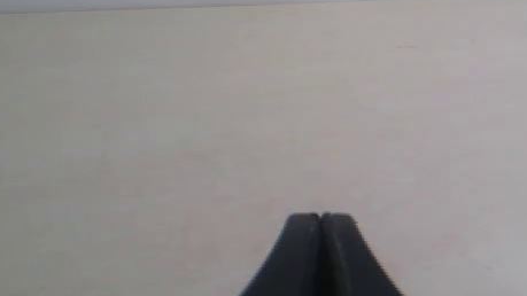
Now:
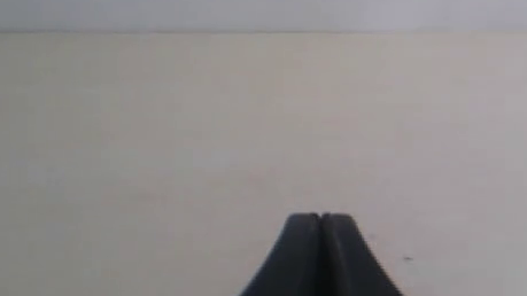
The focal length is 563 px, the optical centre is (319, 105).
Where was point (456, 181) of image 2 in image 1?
[408, 149]
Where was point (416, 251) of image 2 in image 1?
[368, 221]
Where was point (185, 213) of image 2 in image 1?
[129, 198]
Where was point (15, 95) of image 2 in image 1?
out of view
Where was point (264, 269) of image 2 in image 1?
on the gripper
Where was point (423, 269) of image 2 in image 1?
[375, 238]
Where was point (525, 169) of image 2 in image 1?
[476, 133]
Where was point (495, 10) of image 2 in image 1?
out of view
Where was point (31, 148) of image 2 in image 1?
out of view
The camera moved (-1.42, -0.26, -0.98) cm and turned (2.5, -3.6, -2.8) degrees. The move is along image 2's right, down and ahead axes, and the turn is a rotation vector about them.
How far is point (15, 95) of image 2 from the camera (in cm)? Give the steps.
In image 1: out of view, so can't triangulate
Estimated depth: about 49.9 cm
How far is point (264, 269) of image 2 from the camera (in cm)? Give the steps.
In image 1: it moves with the camera, so can't triangulate
Estimated depth: about 9.2 cm
